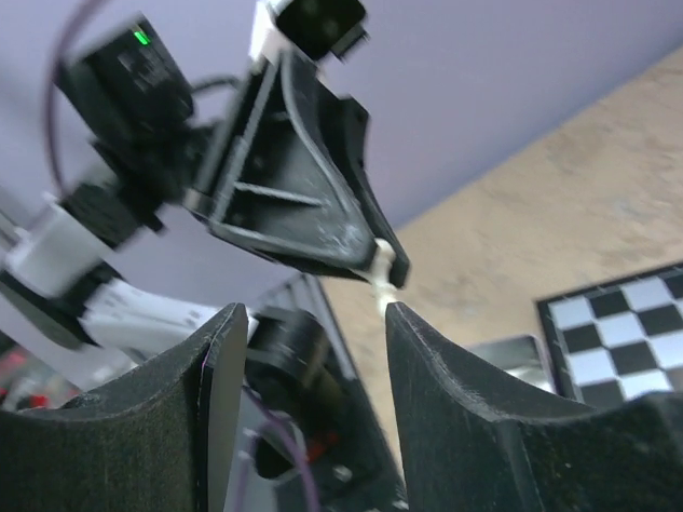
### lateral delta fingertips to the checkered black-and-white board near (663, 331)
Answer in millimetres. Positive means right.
+288

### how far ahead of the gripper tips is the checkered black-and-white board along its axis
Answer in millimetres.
116

